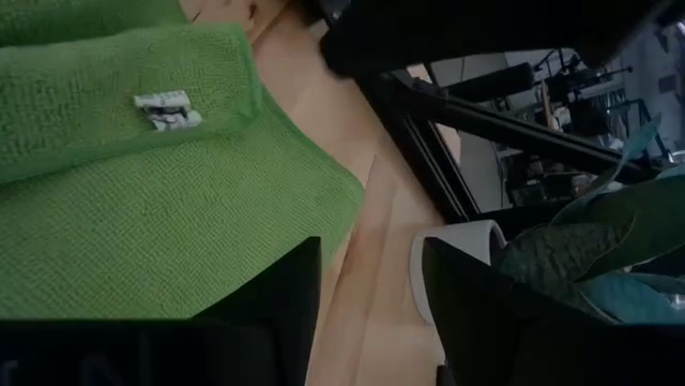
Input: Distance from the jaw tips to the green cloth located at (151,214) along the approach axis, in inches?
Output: 1.5 in.
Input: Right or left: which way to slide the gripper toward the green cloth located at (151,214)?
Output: Left.
